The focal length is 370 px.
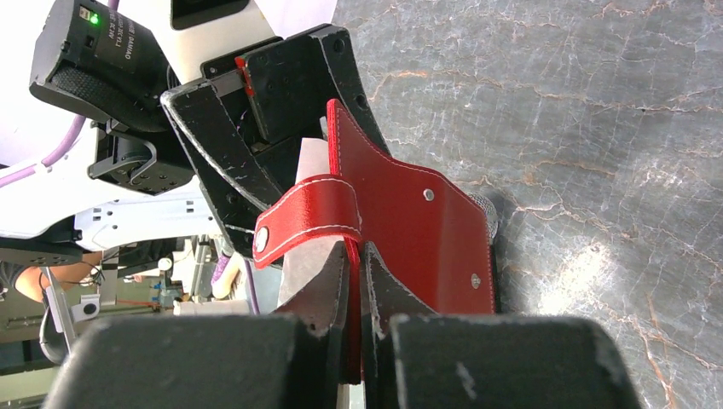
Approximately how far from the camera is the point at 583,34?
286 mm

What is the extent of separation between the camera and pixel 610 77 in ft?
0.88

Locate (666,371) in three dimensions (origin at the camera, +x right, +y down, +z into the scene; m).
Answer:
(0.198, 0.107, 0.236)

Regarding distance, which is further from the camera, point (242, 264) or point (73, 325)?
point (242, 264)

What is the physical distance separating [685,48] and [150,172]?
383 millimetres

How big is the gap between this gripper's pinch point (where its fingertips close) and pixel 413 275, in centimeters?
3.7

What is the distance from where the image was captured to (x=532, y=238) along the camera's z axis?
0.32 meters

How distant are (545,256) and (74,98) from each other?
1.141ft

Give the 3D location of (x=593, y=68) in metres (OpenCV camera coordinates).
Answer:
(0.180, -0.105, 0.280)

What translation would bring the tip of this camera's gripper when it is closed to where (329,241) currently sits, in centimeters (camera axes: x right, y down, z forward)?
(-0.9, -0.5, -2.0)

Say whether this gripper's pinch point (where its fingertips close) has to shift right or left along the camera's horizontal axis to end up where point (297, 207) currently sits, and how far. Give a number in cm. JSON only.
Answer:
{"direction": "left", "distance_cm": 1.9}

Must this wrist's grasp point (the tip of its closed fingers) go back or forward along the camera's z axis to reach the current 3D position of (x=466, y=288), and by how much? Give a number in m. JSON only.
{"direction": "forward", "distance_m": 0.045}

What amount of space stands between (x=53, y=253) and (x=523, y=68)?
533mm

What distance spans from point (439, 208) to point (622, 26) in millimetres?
210

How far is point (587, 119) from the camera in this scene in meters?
0.28

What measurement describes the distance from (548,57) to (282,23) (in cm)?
50.6

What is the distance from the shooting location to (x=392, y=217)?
0.569 feet

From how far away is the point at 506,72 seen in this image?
0.34 meters

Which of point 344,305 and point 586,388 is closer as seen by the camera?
point 586,388

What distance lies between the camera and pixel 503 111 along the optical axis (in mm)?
344

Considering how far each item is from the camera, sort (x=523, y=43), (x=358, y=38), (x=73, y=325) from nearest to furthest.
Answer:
(x=523, y=43) < (x=358, y=38) < (x=73, y=325)

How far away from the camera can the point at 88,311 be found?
782mm

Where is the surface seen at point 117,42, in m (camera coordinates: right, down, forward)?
(-0.135, -0.091, 0.203)

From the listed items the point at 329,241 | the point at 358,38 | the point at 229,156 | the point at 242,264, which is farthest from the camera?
the point at 242,264

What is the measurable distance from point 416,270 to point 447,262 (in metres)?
0.02

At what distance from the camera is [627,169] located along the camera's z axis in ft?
0.85

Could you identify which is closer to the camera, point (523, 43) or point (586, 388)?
point (586, 388)
